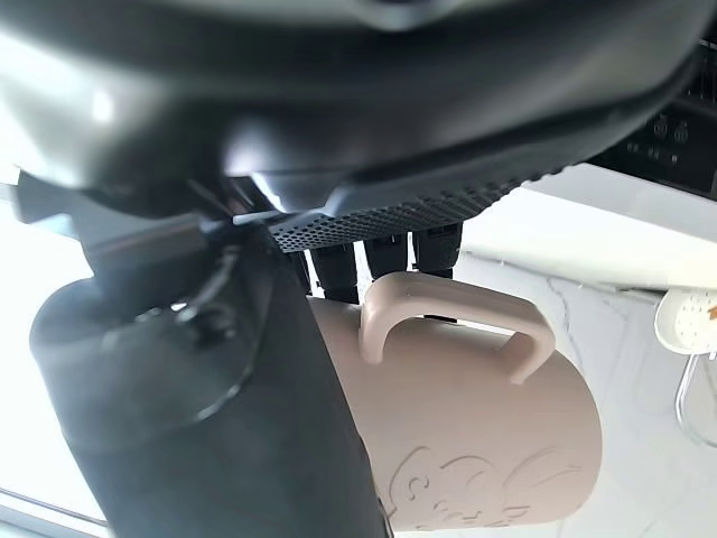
**Question:** What is the distance between the camera and the spot at (341, 215)?
Options: 2.2 centimeters | 3.4 centimeters | 5.0 centimeters | 7.5 centimeters
**Answer:** 7.5 centimeters

**Question:** What is the distance between the camera and the spot at (281, 176)?
Options: 18.7 centimeters | 5.9 centimeters | 33.1 centimeters | 10.5 centimeters
**Answer:** 5.9 centimeters

**Question:** What is the distance between the camera and the spot at (584, 467)?
Options: 5.5 centimeters | 24.8 centimeters | 11.7 centimeters | 2.6 centimeters
**Answer:** 11.7 centimeters

**Question:** What is the distance between the camera and the spot at (270, 142)?
Options: 2.8 centimeters | 5.4 centimeters | 2.0 centimeters | 3.9 centimeters
**Answer:** 5.4 centimeters

**Question:** What is the distance between the camera and the spot at (225, 460)?
Options: 11.6 centimeters | 3.2 centimeters | 22.1 centimeters | 6.1 centimeters
**Answer:** 6.1 centimeters

**Question:** What is the distance between the camera and the spot at (596, 294)?
Options: 61.8 centimeters | 29.9 centimeters
**Answer:** 61.8 centimeters

